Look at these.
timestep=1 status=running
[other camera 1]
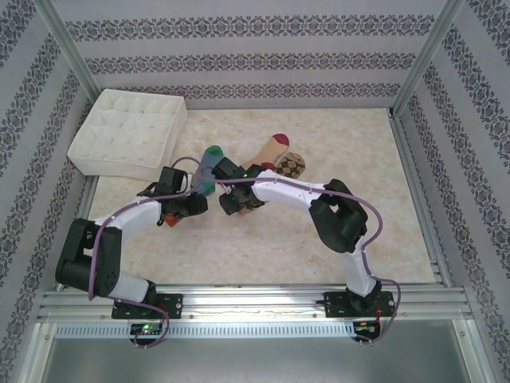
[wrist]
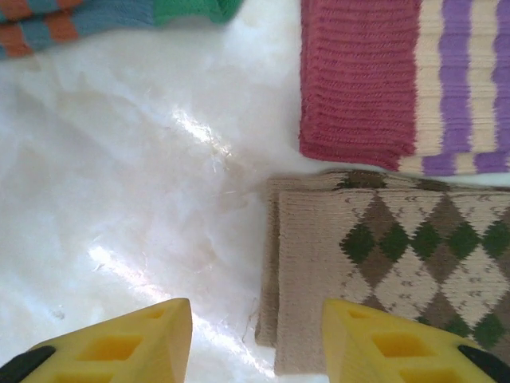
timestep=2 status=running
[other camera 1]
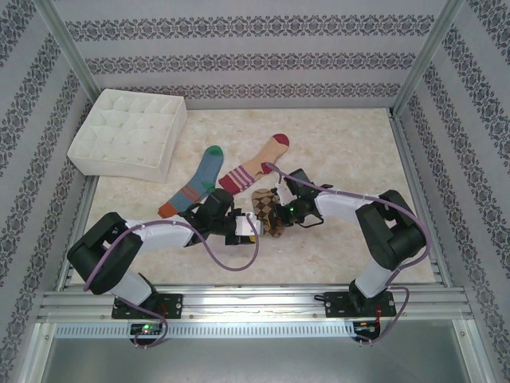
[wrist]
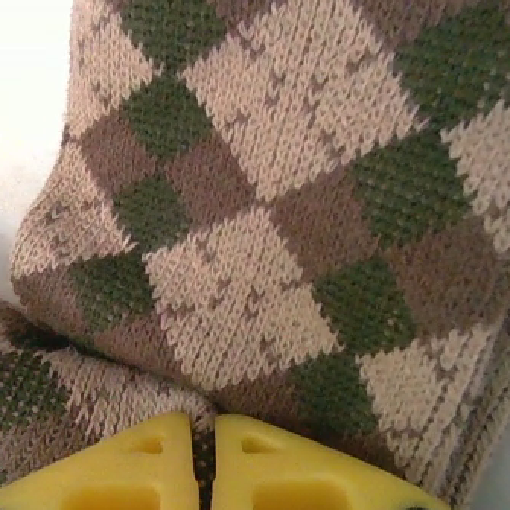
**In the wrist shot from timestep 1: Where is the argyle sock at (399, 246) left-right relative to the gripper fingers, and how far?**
2.2 inches right.

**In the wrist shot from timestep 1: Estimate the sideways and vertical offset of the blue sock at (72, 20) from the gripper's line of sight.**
I'd say 2.8 inches left and 3.2 inches up.

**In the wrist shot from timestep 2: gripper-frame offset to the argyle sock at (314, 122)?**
I'd say 0.6 inches right, 2.0 inches up and 0.3 inches forward.

